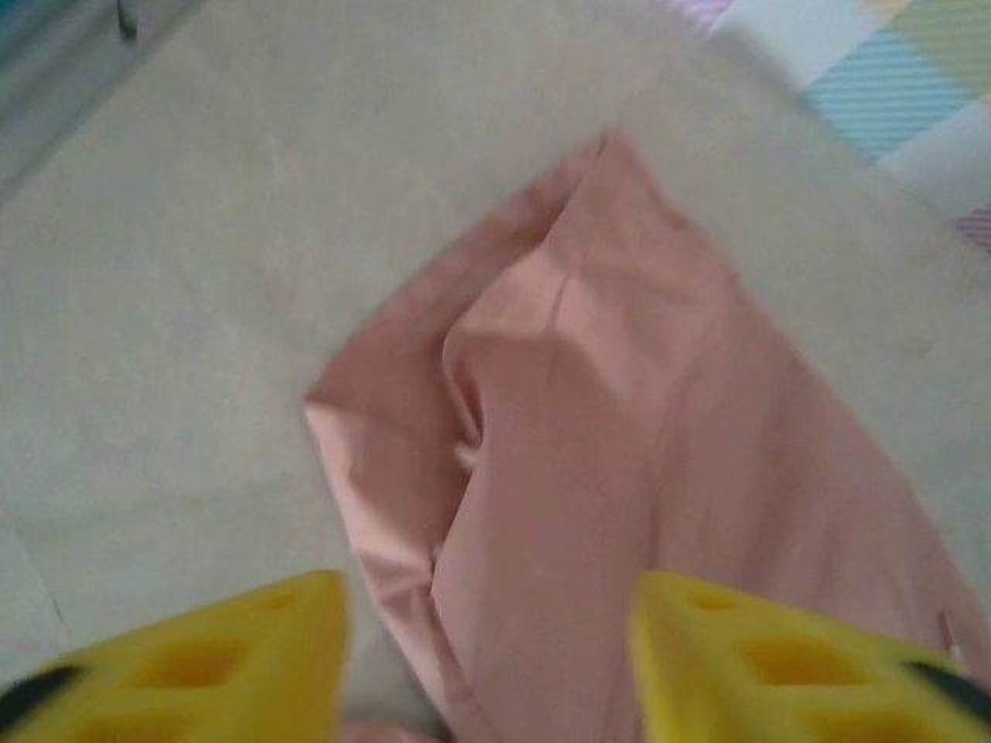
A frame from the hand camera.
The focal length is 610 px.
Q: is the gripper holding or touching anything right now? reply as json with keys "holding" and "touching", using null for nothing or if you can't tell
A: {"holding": null, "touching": null}
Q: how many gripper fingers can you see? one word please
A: two
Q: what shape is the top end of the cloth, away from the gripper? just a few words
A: a pointed corner
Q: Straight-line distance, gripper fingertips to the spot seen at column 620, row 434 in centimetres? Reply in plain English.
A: Right now, the spot seen at column 620, row 434 is 26.8 cm from the gripper tips.
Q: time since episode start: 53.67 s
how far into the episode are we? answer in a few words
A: 53.67 s in
